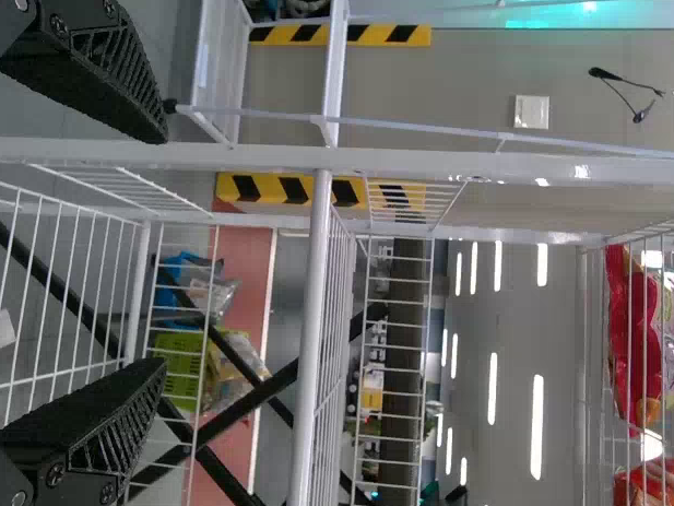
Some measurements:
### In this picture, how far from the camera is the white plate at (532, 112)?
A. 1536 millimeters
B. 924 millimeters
A. 1536 millimeters

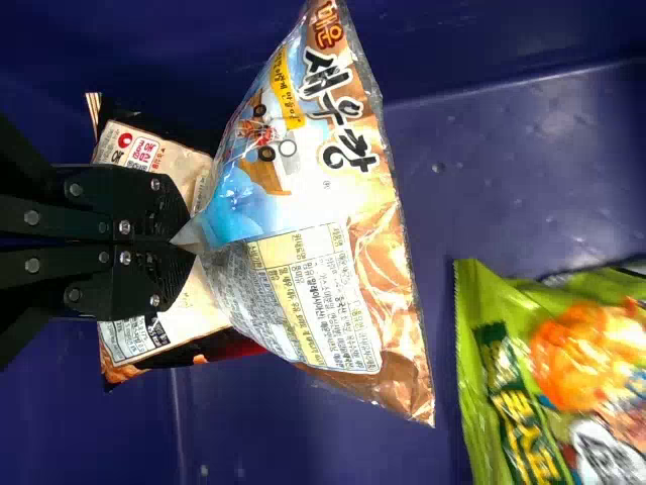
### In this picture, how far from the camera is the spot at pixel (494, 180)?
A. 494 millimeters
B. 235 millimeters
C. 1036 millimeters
B. 235 millimeters

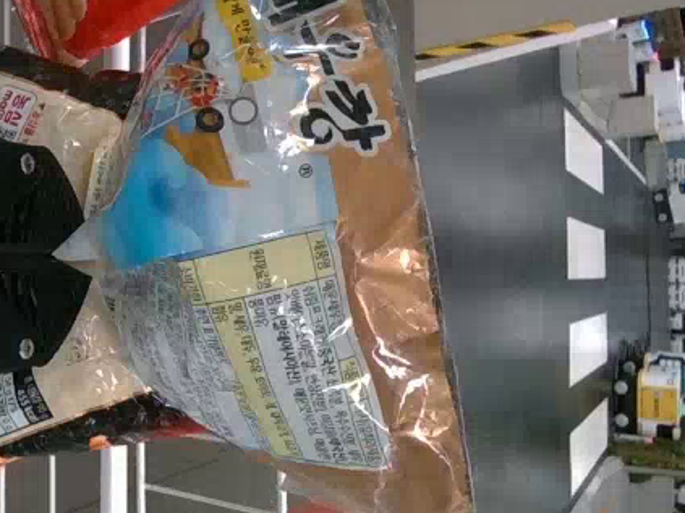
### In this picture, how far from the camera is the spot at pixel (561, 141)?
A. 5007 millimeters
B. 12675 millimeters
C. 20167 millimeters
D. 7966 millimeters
A. 5007 millimeters

